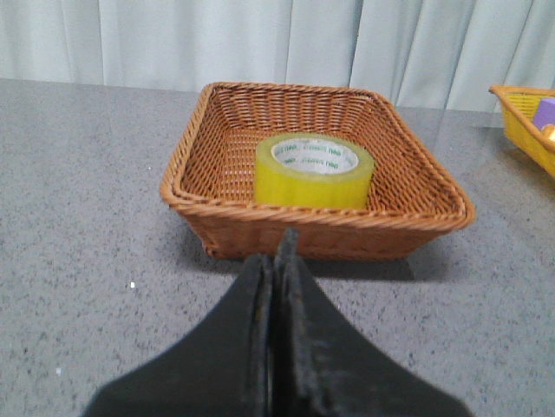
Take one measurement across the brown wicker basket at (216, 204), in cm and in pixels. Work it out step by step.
Real span ≈ 24.1 cm
Edge pixels: (168, 169), (449, 174)
Span in the image = √((449 - 168)² + (174 - 169)²) = 281 px
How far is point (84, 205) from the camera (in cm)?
40.4
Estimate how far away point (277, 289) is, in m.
0.102
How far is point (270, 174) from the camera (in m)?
0.361
